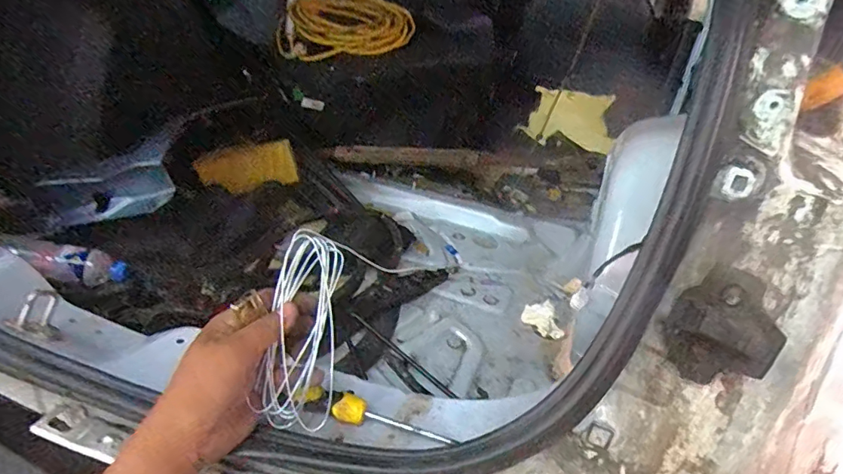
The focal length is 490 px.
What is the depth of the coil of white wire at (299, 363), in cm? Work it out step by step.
Edge pixels: (308, 229), (285, 428)
Actual size ≈ 17.3 cm
Apparent size = √((308 − 285)² + (428 − 229)²) = 200 px
Depth = focal length × actual size / apparent size = 490 × 17.3 / 200 = 42.4 cm
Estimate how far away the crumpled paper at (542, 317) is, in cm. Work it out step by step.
Edge pixels: (540, 302), (555, 340)
Actual size ≈ 8.1 cm
Apparent size = √((555 − 540)² + (340 − 302)²) = 41 px
Depth = focal length × actual size / apparent size = 490 × 8.1 / 41 = 96.8 cm
